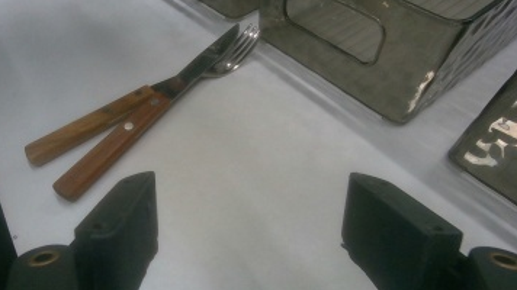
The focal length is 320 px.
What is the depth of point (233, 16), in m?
0.299
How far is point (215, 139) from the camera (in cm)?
22.1
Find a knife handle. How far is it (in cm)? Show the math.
Pixel: (80, 131)
Opposite edges: (28, 158), (152, 95)
Size in the image = sqrt((152 - 28)**2 + (158 - 95)**2) = 139 px
Real size ~ 9.5 cm
Depth = focal length * real size / size in the image = 320 * 9.5 / 139 = 21.9 cm
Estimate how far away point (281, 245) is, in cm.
17.5
